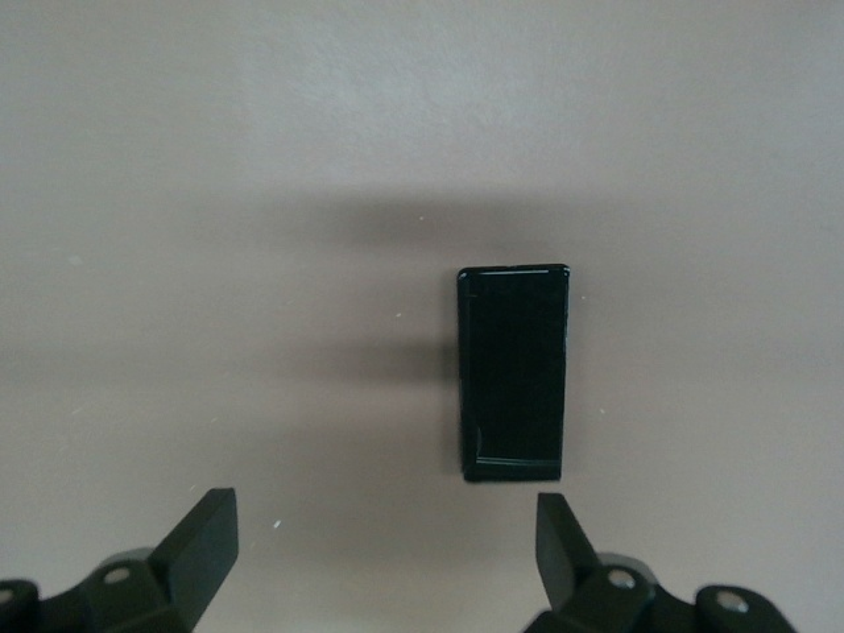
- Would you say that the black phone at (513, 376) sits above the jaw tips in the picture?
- Yes.
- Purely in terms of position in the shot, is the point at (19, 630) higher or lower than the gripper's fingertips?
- In the shot, the point at (19, 630) appears lower than the gripper's fingertips.
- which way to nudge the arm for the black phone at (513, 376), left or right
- Pretty sure it's right.
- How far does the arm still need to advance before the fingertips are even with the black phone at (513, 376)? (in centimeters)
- Still 18.2 cm.
